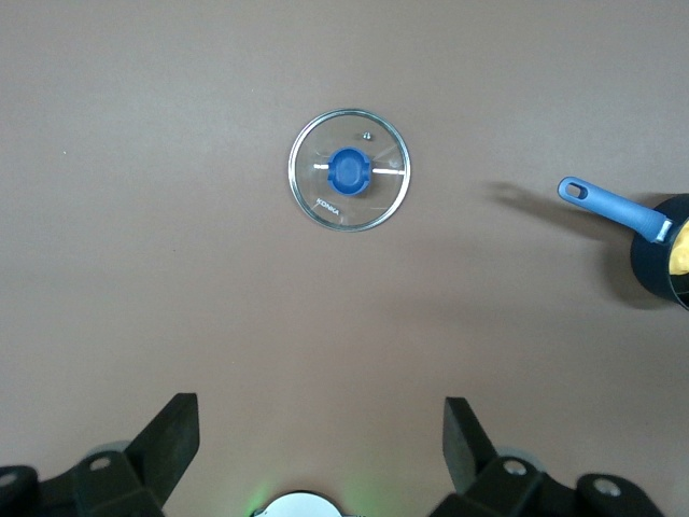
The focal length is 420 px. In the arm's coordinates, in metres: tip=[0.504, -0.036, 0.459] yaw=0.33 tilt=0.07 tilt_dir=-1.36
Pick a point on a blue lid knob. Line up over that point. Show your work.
Blue lid knob: at (348, 164)
Spot straight below the gripper: (343, 254)
Gap right in the picture ≈ 0.009 m
Gap up in the picture ≈ 0.128 m
Picture right, in the arm's axes = (cos(yaw), sin(yaw)) = (cos(0.33), sin(0.33)) = (0.946, 0.324)
Picture up, in the arm's axes = (-sin(yaw), cos(yaw)) = (-0.324, 0.946)
Move = gap right × picture right + gap up × picture up = 0.009 × (0.946, 0.324) + 0.128 × (-0.324, 0.946) = (-0.033, 0.124) m
New position = tip + move = (0.504, -0.036) + (-0.033, 0.124) = (0.471, 0.088) m
Distance to move = √((-0.033)² + 0.124²) = 0.128 m
Lined up already (within 0.02 m)? 0.128 ≥ 0.02, so no
